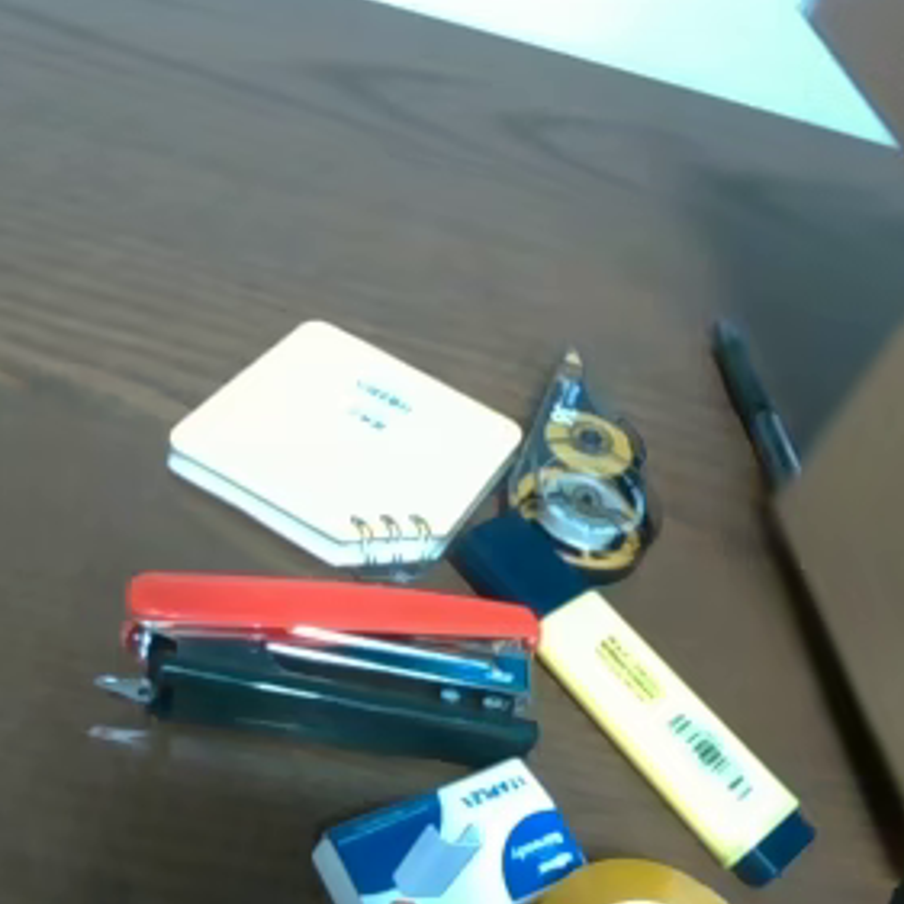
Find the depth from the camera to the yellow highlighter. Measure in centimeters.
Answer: around 25.1 centimeters
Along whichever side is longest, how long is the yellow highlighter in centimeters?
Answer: around 11.5 centimeters
